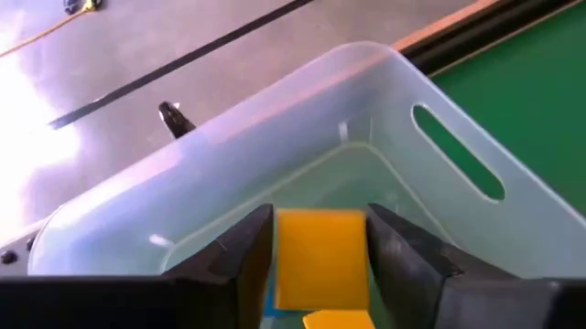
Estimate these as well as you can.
**Question:** Grasp planning: width of the block in millimeters? No need to be exact. Use a full sentence.
**Answer:** Width-wise, the block comes in at 28 mm.

**Question:** depth from camera for the block
Measure in millimeters. No need to be exact. Use a full sentence.
**Answer:** In this image, the depth of the block is roughly 91 mm.

